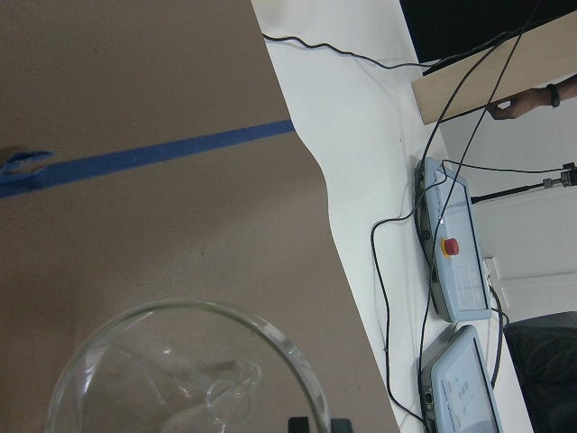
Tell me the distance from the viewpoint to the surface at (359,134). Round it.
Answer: The surface at (359,134) sits about 25 inches away.
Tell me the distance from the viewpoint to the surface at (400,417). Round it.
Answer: The surface at (400,417) sits about 22 inches away.
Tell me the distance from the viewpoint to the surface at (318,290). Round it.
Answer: The surface at (318,290) sits about 12 inches away.
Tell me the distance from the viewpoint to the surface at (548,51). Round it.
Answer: The surface at (548,51) sits about 28 inches away.
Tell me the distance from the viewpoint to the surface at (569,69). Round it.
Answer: The surface at (569,69) sits about 28 inches away.
